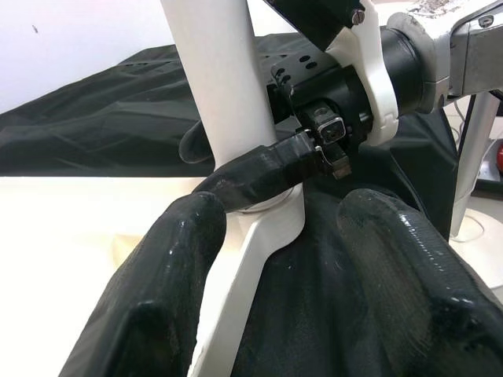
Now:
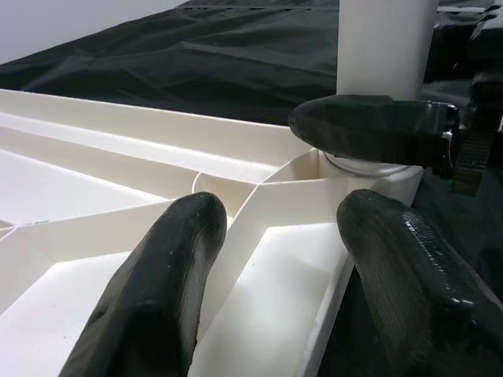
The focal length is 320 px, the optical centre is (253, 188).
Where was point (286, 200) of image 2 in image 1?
hidden
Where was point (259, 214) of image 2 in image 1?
hidden
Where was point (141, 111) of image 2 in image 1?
[72, 180]
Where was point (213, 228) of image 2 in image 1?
on the gripper
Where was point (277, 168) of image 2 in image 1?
hidden
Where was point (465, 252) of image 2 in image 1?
hidden
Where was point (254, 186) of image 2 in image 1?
hidden
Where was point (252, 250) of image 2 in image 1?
hidden
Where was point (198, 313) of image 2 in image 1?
on the gripper
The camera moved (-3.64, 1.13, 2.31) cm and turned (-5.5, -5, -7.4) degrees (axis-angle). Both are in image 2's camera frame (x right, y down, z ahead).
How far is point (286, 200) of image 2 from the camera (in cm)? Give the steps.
Match in image 1: hidden, so can't triangulate
Depth by eye ≈ 18.3 cm
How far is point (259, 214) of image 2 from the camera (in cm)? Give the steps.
Match in image 1: hidden, so can't triangulate
Depth by eye ≈ 18.3 cm
